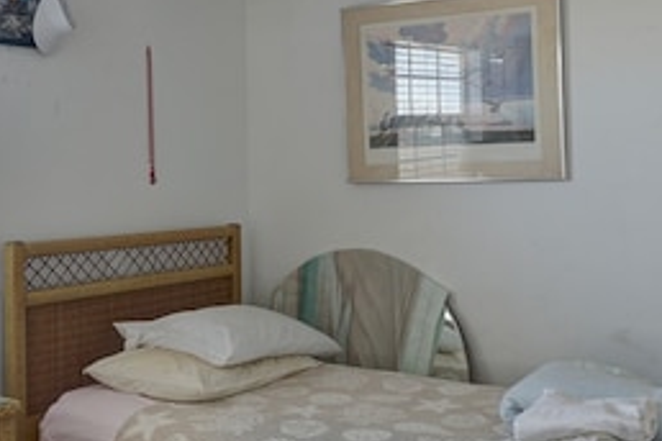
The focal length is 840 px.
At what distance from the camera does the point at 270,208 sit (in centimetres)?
387

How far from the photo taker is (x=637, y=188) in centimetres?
296

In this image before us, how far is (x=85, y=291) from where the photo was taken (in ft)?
10.2

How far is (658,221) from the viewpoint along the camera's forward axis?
9.61 ft

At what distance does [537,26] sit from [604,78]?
0.32 metres

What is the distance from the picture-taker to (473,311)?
3.35 meters

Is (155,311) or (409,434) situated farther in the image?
(155,311)

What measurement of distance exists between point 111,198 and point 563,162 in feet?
5.60

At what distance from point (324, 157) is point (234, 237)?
520 millimetres

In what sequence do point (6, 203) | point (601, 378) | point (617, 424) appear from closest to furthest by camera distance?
point (617, 424) < point (601, 378) < point (6, 203)

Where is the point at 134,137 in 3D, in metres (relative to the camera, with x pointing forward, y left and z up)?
(3.35, 0.76, 0.33)

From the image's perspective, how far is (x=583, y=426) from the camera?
207cm

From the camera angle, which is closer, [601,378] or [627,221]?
[601,378]

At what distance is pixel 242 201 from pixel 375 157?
2.32 ft

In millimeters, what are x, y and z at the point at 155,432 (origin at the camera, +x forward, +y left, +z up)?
(2624, 520, -634)

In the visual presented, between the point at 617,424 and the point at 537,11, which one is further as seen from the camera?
the point at 537,11

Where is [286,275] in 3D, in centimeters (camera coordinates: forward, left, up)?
(383, 19, -24)

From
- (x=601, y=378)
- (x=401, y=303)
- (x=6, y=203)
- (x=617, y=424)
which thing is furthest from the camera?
(x=401, y=303)

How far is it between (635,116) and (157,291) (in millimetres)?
1926

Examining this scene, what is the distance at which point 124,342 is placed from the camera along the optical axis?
3206mm

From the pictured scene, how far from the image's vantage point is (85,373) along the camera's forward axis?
3063mm

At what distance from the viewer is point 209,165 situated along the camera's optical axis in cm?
370

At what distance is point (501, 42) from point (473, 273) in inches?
36.1
